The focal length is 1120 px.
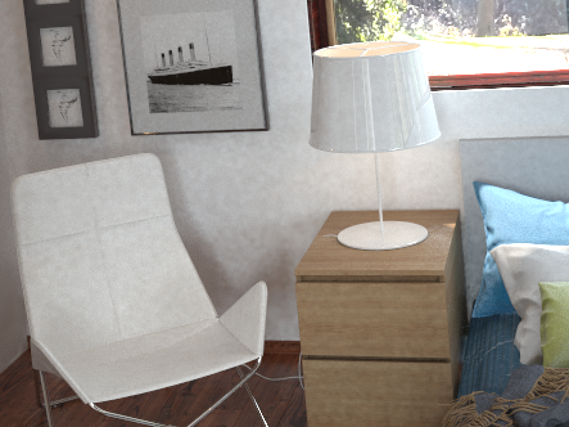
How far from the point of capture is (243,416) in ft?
12.0

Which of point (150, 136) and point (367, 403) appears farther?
point (150, 136)

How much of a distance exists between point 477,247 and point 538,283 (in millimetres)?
601

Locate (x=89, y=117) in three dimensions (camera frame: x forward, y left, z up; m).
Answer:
(3.98, 0.70, 0.34)

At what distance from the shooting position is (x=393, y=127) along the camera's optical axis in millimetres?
3295

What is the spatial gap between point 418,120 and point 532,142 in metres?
0.52

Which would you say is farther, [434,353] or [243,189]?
[243,189]

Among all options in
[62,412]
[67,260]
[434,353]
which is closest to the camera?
[434,353]

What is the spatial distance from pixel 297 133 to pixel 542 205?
854 millimetres

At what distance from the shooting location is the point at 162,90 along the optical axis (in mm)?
3901

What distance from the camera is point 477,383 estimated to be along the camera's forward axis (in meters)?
3.16

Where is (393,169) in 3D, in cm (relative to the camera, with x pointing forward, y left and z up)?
(383, -37, 15)

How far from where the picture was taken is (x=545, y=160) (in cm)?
367

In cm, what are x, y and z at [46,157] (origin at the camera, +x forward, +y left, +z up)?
(411, 87, 20)

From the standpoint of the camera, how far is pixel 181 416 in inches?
145

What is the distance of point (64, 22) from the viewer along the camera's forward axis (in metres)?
3.89

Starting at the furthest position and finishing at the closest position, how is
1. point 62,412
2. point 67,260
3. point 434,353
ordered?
point 62,412 → point 67,260 → point 434,353

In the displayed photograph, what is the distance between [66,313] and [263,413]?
0.69 m

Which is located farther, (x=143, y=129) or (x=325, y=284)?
(x=143, y=129)

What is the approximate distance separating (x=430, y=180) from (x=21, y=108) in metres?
1.50

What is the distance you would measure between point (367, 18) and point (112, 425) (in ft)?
5.14

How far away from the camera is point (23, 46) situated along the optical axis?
401 cm

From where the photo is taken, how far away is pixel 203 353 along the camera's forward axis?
132 inches
